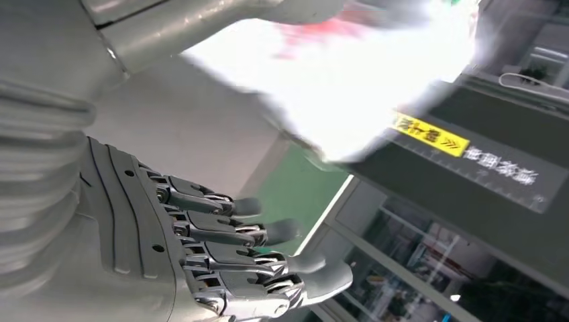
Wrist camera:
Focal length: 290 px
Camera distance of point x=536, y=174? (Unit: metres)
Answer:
around 0.25 m
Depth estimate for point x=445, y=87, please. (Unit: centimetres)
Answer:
around 30 cm
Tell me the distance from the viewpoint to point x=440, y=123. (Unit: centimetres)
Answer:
around 29 cm
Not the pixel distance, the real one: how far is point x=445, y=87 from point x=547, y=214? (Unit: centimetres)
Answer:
around 15 cm
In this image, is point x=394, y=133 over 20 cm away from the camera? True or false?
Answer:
true
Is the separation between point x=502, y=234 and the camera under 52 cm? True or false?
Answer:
true
